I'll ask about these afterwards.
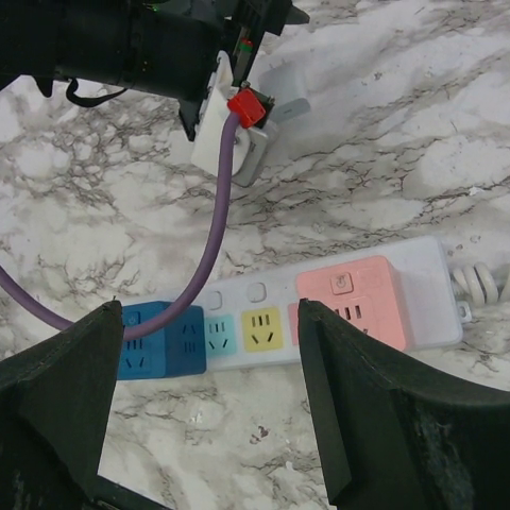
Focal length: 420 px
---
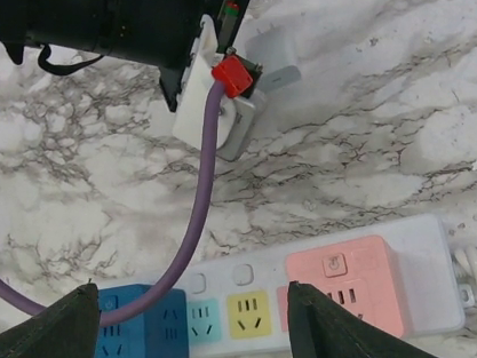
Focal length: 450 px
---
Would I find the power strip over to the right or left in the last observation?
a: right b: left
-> a: right
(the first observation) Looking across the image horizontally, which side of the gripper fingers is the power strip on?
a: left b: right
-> b: right
